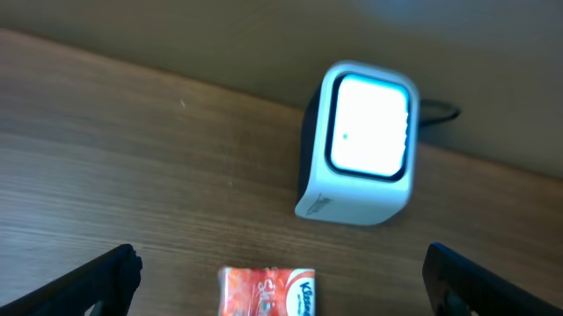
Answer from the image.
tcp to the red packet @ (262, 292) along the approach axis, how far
About 8.8 cm.
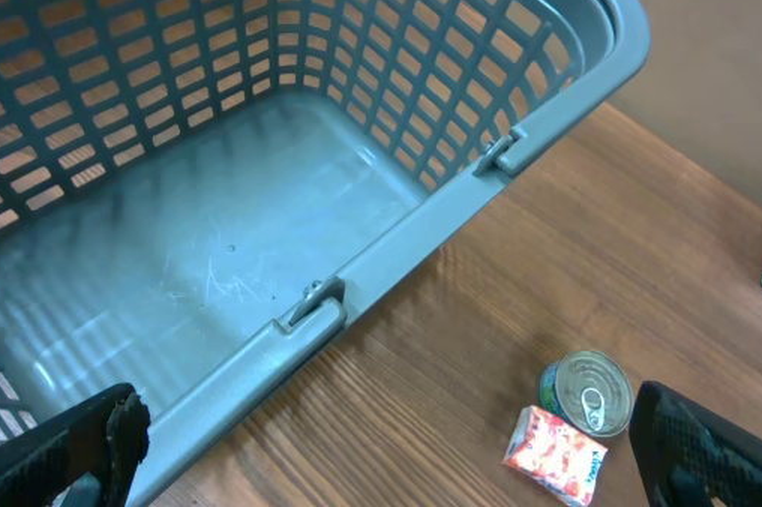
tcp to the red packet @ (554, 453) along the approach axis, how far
About 20.7 cm.
